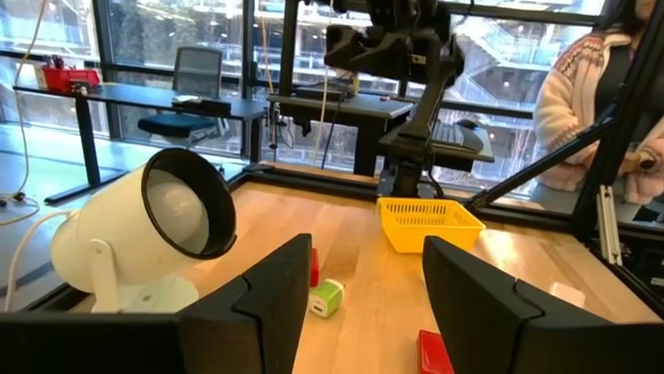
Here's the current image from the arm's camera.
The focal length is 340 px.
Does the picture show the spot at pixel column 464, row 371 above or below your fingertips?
below
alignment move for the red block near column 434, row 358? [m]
right 0.087 m, then down 0.212 m
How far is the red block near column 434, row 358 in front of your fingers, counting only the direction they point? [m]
0.156 m
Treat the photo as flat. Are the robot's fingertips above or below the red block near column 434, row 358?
above
